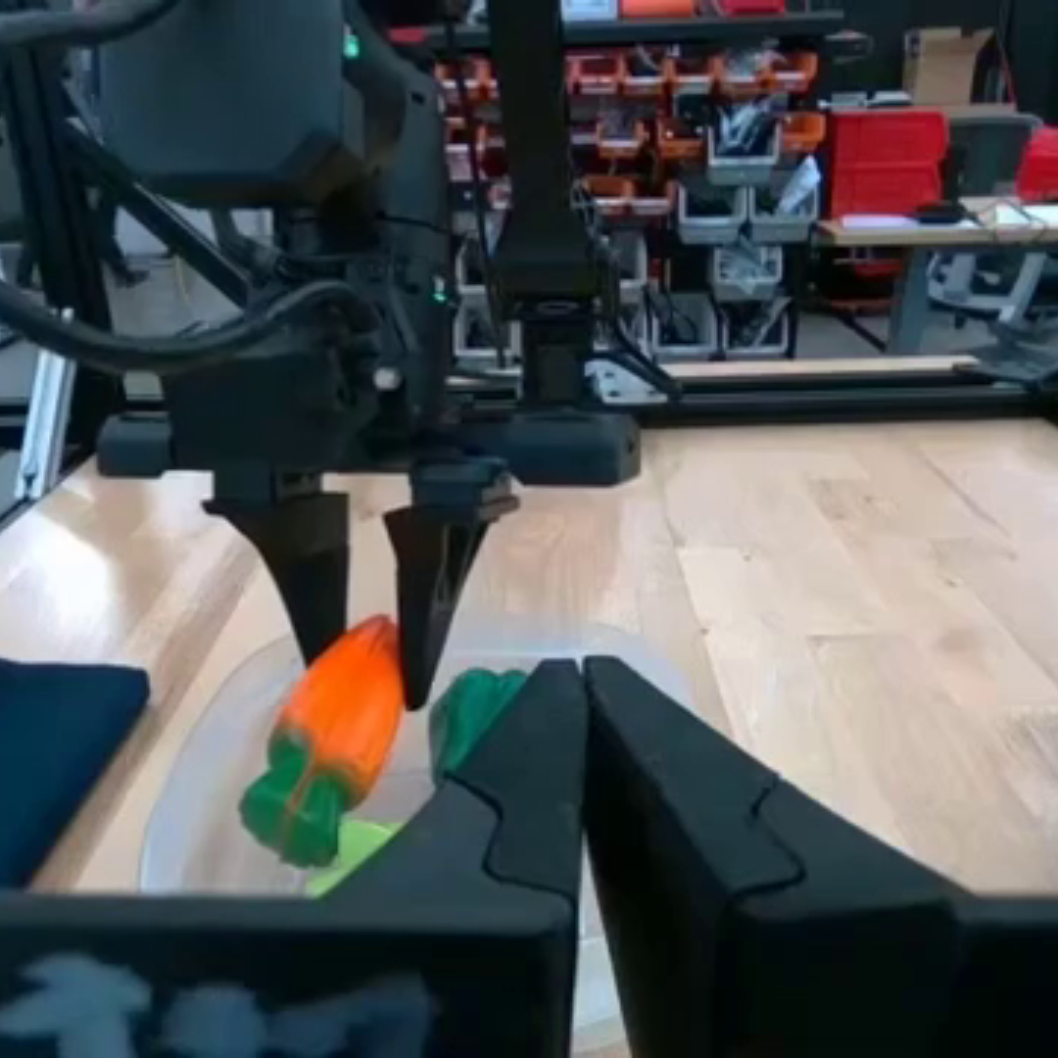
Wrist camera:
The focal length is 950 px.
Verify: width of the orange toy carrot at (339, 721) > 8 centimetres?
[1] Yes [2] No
2
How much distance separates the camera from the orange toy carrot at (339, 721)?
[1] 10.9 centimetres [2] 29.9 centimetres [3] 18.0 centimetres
2
